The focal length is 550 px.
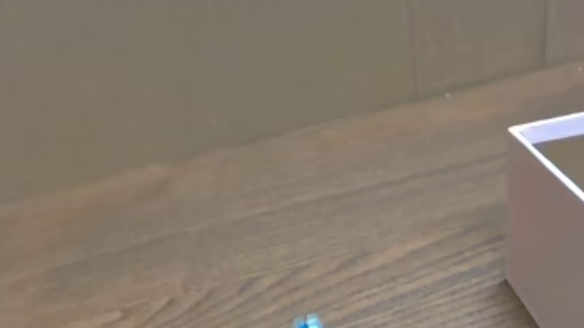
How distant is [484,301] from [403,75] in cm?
33.2

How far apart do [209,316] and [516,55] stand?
45.9 centimetres

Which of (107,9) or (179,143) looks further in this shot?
(179,143)

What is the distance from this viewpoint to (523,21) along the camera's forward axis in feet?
2.034

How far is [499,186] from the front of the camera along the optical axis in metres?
0.447

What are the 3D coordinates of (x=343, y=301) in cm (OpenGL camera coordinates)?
(3.3, -9.0, -35.7)

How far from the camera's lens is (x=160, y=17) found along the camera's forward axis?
0.537m

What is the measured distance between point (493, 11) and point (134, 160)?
41.0cm

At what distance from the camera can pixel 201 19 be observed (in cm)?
54.6

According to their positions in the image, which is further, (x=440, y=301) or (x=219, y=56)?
(x=219, y=56)

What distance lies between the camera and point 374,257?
0.394 meters

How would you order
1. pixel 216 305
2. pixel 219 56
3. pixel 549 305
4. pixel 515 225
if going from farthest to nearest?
1. pixel 219 56
2. pixel 216 305
3. pixel 515 225
4. pixel 549 305

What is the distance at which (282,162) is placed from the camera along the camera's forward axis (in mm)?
555

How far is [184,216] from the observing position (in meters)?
0.495

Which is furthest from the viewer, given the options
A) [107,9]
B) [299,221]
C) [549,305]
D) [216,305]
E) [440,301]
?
[107,9]

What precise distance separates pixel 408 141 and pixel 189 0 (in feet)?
0.819

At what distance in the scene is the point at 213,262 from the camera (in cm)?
42.1

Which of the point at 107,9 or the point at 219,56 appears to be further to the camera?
the point at 219,56

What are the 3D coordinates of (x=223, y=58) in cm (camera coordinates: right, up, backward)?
(-7.1, 10.6, -56.8)

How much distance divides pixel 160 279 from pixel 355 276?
0.150 m

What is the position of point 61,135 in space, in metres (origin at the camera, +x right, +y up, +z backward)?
(-0.243, 0.031, -0.566)

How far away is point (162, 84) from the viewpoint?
566mm

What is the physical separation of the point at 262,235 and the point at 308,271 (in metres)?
0.066
